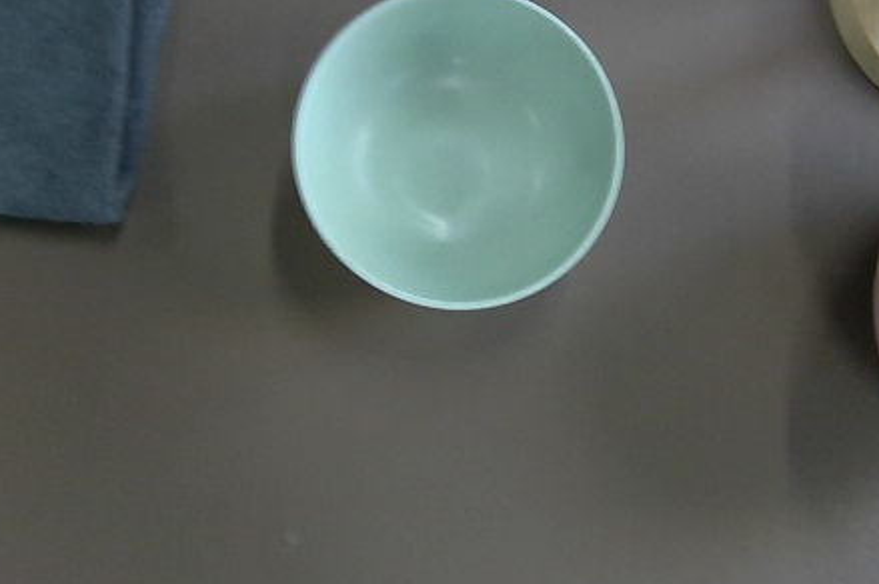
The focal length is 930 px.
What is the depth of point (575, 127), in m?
0.40
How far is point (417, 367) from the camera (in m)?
0.42
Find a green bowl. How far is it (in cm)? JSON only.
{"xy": [461, 127], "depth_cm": 42.4}
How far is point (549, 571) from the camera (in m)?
0.42
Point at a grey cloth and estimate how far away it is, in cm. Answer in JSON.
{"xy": [3, 43], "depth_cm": 39.7}
